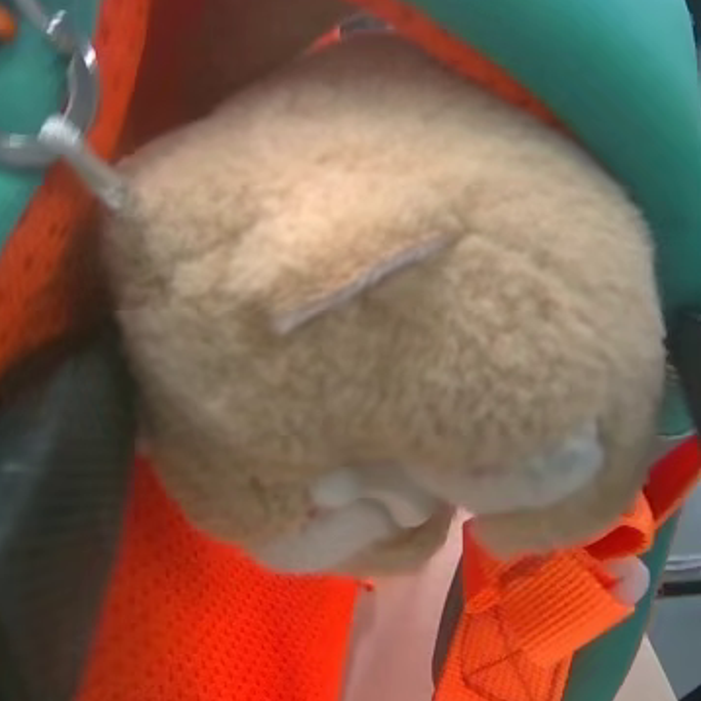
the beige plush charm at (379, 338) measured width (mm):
55
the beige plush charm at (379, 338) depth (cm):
7.1
